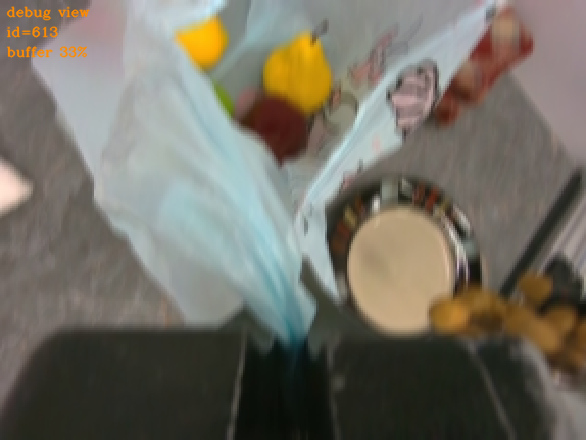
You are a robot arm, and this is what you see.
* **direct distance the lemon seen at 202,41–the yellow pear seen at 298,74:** 97mm.
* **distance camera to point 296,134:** 355mm.
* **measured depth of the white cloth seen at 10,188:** 294mm.
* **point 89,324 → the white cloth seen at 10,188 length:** 134mm.
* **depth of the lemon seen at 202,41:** 344mm.
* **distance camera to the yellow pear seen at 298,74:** 365mm.
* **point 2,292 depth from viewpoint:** 306mm.
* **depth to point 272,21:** 414mm.
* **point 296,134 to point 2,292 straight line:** 297mm.
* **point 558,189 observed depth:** 583mm.
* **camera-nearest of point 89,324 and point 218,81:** Point 89,324.
